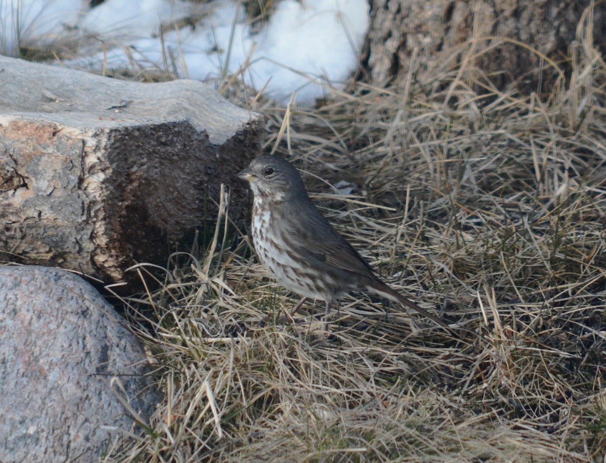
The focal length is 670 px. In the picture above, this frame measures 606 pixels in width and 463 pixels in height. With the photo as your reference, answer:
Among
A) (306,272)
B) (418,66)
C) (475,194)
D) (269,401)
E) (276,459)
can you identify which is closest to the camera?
(276,459)

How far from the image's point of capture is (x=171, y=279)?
374 cm

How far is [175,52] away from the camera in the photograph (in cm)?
655

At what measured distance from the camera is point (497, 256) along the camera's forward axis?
13.1ft

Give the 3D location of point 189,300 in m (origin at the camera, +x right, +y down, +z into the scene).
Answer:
(-0.64, 0.39, 3.76)

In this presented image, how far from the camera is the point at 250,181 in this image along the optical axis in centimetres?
395

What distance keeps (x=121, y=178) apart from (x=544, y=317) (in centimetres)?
234

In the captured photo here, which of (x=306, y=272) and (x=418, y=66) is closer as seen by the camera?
(x=306, y=272)

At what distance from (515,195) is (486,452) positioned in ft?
7.85

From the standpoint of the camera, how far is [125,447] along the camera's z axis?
285cm

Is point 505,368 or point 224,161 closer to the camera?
point 505,368

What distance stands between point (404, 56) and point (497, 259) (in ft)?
8.47

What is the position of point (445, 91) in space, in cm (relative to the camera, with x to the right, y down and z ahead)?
(118, -117, 555)

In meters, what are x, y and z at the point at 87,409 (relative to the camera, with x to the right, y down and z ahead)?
(-0.93, 0.77, 2.89)

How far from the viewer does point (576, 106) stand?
5.30 meters

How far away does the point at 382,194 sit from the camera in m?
4.79

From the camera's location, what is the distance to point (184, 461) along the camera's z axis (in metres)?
2.78

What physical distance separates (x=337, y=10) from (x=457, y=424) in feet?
15.1

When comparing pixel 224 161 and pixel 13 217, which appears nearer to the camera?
pixel 13 217

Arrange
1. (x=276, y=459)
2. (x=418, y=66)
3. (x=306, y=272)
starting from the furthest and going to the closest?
(x=418, y=66), (x=306, y=272), (x=276, y=459)

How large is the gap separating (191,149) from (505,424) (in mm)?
2156

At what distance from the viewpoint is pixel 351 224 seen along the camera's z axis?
454 cm

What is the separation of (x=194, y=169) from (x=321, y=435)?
69.3 inches
